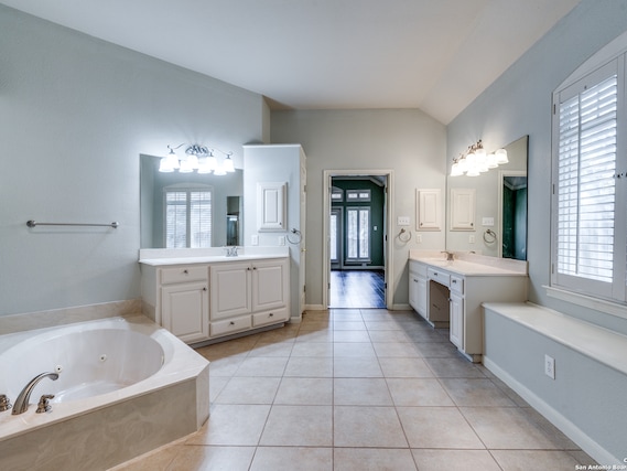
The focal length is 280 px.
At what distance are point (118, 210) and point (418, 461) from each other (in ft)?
9.81

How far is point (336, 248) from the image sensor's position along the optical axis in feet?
28.0

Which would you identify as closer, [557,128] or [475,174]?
[557,128]

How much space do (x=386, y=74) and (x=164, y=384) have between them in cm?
349

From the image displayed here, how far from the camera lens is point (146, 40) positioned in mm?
2633

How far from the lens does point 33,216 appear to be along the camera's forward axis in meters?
2.27

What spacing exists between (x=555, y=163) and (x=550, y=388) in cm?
154

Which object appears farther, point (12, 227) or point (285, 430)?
point (12, 227)

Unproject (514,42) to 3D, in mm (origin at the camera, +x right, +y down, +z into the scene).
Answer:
(1692, -1626, 2364)

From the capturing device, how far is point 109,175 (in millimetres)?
2614

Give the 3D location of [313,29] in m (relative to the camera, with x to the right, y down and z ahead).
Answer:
(0.00, -1.81, 2.48)

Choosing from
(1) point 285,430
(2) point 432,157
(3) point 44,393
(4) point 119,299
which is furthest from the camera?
(2) point 432,157

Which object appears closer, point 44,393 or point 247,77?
point 44,393

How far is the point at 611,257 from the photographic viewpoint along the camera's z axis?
5.34ft

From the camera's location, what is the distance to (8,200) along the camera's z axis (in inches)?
85.8

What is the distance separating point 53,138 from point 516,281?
404 centimetres

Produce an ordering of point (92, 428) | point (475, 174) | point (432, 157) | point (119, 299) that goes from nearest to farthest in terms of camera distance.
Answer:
point (92, 428), point (119, 299), point (475, 174), point (432, 157)

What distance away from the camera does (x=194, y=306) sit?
2678mm

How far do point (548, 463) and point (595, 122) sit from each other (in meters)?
1.93

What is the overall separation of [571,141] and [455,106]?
1904 mm

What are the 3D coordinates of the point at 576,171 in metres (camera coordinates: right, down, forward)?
(1.76, -0.43, 1.87)

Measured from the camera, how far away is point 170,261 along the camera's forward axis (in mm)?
2718

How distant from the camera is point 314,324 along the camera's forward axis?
3.49 metres
